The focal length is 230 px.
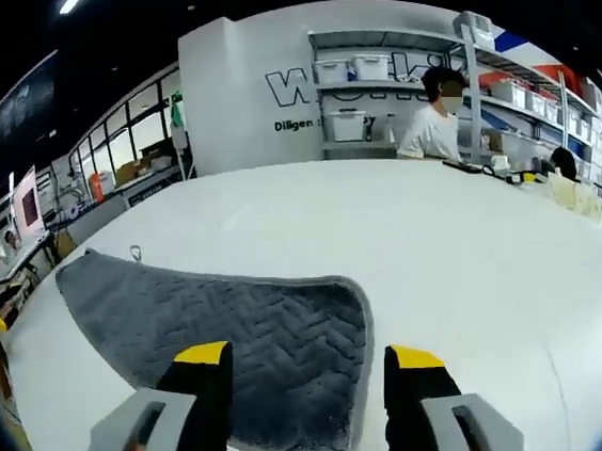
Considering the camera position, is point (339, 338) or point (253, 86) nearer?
point (339, 338)

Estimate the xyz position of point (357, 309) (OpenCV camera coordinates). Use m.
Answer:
(0.050, 0.076, 0.188)

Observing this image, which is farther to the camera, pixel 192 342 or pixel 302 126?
pixel 302 126

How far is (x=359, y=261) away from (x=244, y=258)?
0.164m

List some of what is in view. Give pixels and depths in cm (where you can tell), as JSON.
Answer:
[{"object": "towel", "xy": [233, 323], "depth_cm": 20.0}, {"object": "white shirt", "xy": [436, 126]}]

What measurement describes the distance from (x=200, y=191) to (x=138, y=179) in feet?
6.187

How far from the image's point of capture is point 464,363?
0.124 metres

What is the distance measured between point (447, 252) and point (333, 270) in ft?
0.539

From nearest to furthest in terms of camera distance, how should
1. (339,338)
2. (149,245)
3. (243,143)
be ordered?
(339,338)
(149,245)
(243,143)

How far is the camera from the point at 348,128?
5.839 ft

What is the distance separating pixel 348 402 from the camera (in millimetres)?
117

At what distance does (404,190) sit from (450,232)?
21.5cm

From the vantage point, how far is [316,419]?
10.9 cm

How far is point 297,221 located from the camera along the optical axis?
413 millimetres

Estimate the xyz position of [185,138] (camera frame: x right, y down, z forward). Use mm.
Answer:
(-1351, -1037, 2241)

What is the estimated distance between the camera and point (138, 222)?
2.002ft

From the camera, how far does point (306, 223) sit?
0.401 metres

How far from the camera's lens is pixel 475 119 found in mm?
1508
